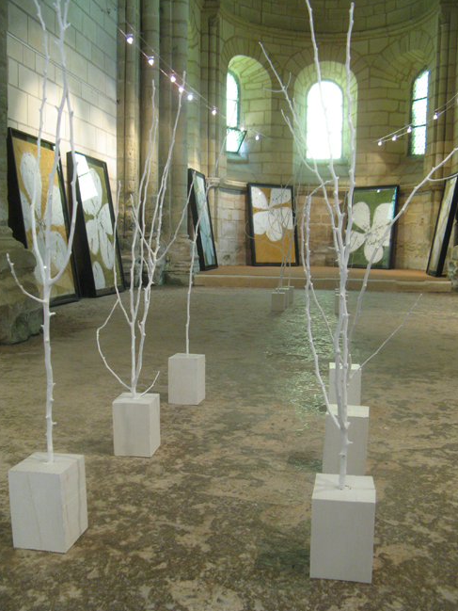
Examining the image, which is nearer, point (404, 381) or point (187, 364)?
point (187, 364)

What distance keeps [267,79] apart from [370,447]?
1238 cm

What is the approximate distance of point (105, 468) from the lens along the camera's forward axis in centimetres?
206

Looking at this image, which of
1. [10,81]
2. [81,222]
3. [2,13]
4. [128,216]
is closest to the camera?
[2,13]

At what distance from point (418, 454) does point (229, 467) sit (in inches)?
29.3

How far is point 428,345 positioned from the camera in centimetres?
448

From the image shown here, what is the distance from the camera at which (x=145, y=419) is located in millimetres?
2115

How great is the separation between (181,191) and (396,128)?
20.2 feet

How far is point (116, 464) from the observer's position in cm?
209

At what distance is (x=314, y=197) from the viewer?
1396 cm

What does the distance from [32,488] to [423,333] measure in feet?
13.7

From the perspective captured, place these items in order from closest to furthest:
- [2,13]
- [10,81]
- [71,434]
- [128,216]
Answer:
[71,434] < [2,13] < [10,81] < [128,216]

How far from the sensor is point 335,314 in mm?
6276

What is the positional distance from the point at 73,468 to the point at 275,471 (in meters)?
0.78

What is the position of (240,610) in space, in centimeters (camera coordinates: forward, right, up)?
(128, 3, -68)

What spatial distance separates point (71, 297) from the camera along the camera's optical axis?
22.8 feet

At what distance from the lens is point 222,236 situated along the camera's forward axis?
42.5 feet

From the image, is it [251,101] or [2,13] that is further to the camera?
[251,101]

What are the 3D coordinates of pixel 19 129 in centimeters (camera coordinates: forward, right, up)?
(607, -223, 187)

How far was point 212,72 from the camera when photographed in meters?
12.1

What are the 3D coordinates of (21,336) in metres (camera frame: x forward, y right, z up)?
(4.34, -1.58, -0.24)

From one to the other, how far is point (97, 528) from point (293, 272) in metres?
9.75

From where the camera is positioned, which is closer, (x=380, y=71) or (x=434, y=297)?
(x=434, y=297)
